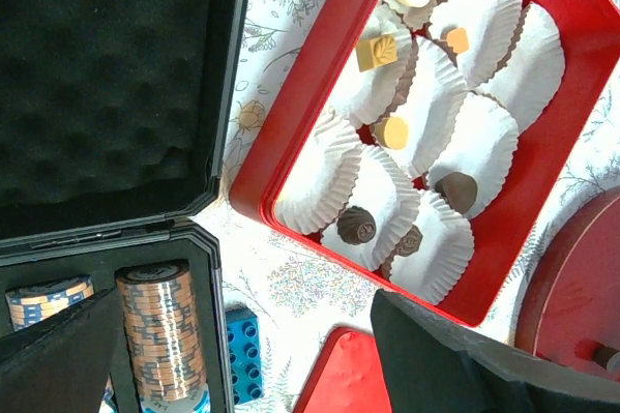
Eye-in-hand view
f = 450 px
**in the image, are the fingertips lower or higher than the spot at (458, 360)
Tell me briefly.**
The fingertips are higher in the image.

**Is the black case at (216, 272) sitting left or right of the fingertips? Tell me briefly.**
From what I can see, left.

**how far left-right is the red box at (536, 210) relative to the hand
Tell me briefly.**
Roughly 210 mm right for the red box.

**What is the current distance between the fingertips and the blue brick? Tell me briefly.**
About 167 mm straight-line.

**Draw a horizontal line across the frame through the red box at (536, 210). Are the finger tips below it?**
Yes.

